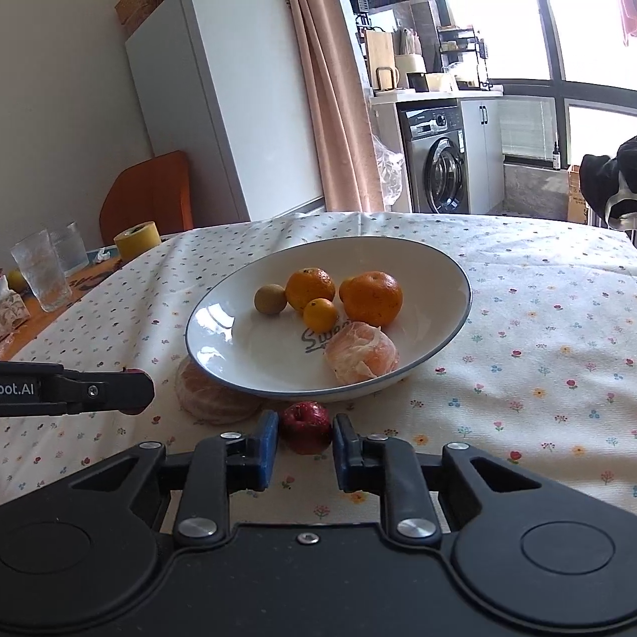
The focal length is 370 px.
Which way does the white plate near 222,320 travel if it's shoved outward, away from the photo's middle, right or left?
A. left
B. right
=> A. left
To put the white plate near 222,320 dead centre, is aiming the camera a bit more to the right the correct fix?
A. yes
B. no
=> B. no
